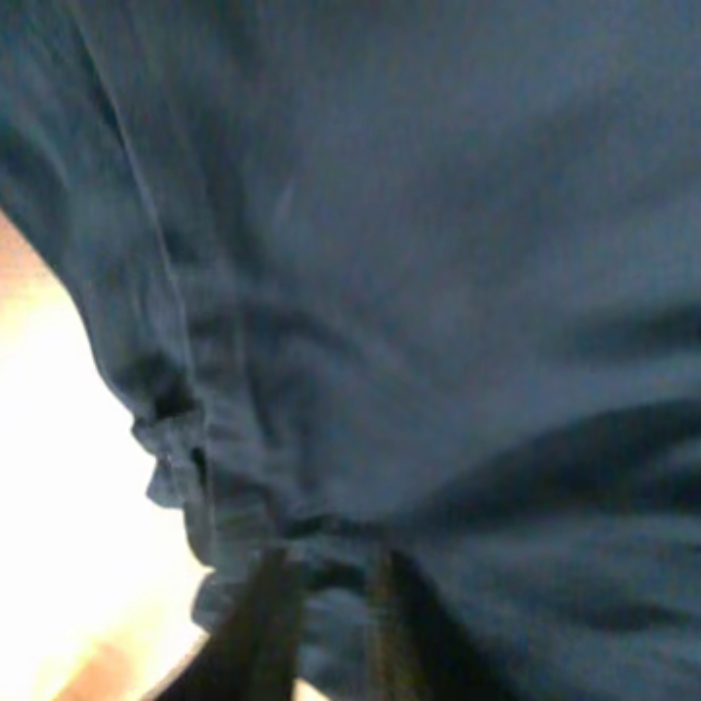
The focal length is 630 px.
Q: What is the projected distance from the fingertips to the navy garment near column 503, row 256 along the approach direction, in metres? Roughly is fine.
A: 0.06 meters.
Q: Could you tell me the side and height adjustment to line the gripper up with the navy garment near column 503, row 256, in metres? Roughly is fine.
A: 0.04 meters right and 0.03 meters up in the tool frame.
